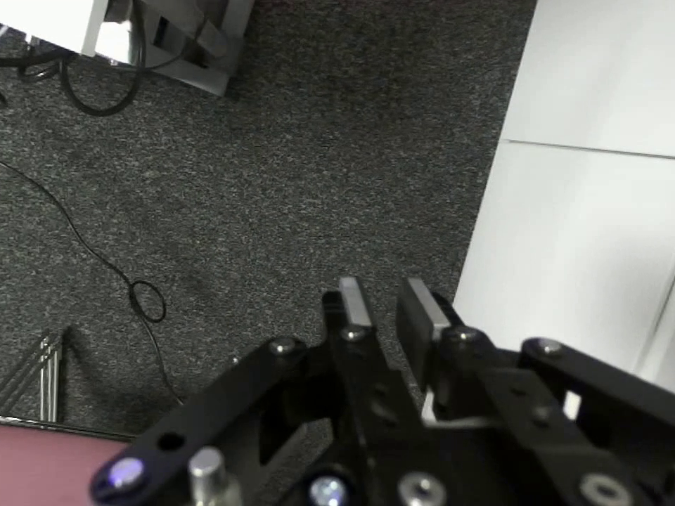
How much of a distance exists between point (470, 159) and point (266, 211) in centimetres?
44.3

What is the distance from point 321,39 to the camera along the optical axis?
3.338 ft

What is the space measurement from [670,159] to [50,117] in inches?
41.95

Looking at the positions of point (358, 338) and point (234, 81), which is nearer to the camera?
point (358, 338)

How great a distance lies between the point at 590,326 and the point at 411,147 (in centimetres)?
51.0

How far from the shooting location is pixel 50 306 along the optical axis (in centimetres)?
111.5

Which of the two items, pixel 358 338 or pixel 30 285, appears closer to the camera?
pixel 358 338

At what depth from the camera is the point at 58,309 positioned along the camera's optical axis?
1118mm

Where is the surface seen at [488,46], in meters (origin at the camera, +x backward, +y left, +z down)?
(-1.050, -0.296, -0.410)

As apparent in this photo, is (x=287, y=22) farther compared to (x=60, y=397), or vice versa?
(x=60, y=397)

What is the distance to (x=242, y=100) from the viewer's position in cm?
103.5

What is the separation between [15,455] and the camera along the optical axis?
26.22 inches

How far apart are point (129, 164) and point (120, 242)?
0.559 feet

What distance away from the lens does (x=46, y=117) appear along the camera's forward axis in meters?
1.01

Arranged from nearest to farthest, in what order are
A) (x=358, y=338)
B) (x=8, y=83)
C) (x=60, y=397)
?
(x=358, y=338), (x=8, y=83), (x=60, y=397)

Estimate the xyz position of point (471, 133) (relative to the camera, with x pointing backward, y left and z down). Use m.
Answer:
(-1.094, -0.275, -0.248)

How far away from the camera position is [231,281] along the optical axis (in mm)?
1132

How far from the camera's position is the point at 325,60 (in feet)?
3.37

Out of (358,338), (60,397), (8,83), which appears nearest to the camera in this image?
(358,338)

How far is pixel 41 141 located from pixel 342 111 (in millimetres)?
626

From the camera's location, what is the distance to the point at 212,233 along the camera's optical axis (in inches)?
43.31

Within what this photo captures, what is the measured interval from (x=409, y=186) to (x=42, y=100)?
2.543 ft

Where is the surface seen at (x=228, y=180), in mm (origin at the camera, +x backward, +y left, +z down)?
(-1073, 231, -152)
